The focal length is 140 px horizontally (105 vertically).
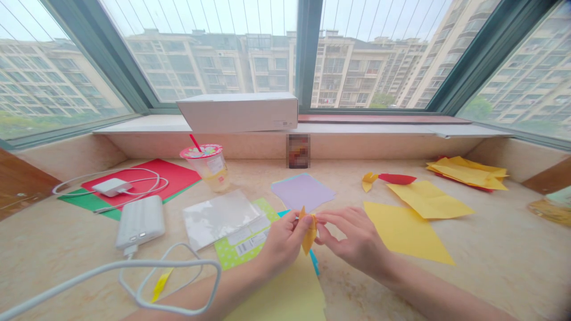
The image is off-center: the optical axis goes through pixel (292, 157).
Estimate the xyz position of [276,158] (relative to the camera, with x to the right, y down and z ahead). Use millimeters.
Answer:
(-72, 4, 624)

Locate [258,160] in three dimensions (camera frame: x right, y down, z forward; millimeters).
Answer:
(-147, 17, 606)

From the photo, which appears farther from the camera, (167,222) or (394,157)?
(394,157)

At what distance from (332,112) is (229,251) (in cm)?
80.3

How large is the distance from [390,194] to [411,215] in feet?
0.271

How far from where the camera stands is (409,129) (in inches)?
22.70

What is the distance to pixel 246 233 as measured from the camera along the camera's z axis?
0.312 metres

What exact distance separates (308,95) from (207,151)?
0.556 meters

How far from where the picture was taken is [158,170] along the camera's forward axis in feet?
1.739

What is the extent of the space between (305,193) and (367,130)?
41.5 cm

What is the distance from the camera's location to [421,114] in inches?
29.78

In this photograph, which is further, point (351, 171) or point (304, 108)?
point (304, 108)

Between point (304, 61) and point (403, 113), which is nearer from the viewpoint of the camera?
point (304, 61)

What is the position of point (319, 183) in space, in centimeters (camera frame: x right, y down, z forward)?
(8.9, 11.3, 47.2)

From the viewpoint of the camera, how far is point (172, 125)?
573 millimetres

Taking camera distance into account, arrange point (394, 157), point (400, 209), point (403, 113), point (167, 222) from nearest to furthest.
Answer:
point (167, 222)
point (400, 209)
point (394, 157)
point (403, 113)

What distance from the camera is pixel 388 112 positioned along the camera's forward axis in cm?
75.0

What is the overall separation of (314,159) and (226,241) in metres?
0.463

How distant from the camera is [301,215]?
263 mm

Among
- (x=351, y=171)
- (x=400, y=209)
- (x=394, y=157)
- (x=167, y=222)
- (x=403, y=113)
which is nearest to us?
(x=167, y=222)

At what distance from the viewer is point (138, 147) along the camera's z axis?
55.5cm

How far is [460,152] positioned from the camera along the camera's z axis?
24.80 inches

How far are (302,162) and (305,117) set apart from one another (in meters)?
0.360
